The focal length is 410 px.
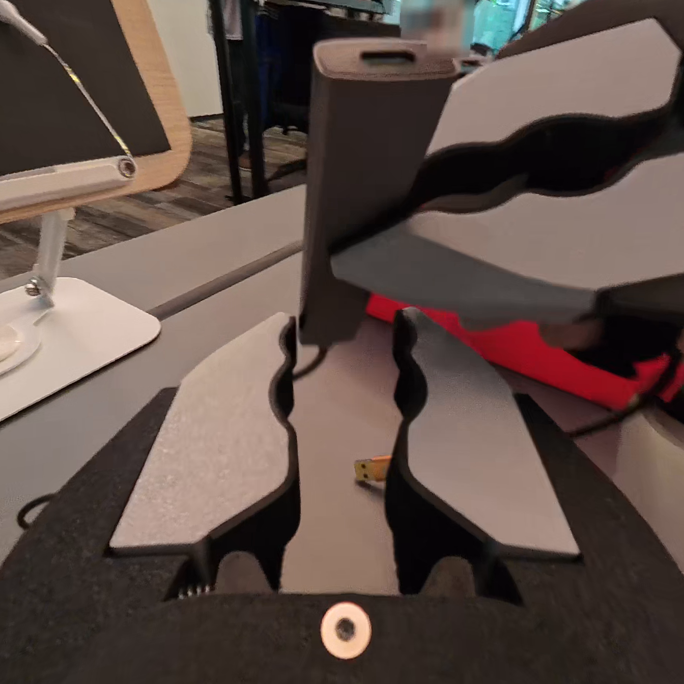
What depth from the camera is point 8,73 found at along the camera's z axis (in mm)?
226

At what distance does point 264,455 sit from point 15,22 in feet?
0.943

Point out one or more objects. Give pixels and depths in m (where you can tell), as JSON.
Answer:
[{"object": "white stand", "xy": [21, 330], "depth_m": 0.339}, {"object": "gold USB plug", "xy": [372, 470], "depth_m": 0.241}, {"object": "grey table", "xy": [179, 256], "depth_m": 0.480}, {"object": "black cable", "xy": [310, 366]}, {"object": "dark grey hub", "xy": [364, 119], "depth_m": 0.067}]

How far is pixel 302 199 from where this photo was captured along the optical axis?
2.238 ft

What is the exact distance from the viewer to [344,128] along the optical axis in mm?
68

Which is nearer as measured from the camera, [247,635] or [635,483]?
[247,635]

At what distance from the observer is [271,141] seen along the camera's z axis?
432.4 cm

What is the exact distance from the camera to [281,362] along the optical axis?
4.01 inches

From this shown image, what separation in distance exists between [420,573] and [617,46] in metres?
0.218

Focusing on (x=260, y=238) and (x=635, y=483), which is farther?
(x=260, y=238)

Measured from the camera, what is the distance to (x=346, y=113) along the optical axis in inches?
2.57

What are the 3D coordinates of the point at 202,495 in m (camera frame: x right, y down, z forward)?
(-0.024, 0.026, 0.070)

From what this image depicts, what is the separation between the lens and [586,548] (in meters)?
0.062

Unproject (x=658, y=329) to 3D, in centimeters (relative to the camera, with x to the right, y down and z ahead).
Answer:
(8.4, -0.3, 10.7)

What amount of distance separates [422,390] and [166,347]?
0.299 metres

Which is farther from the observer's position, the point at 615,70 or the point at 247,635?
the point at 615,70

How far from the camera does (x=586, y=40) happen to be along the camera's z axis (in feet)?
0.322

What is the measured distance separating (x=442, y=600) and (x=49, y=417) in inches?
12.02
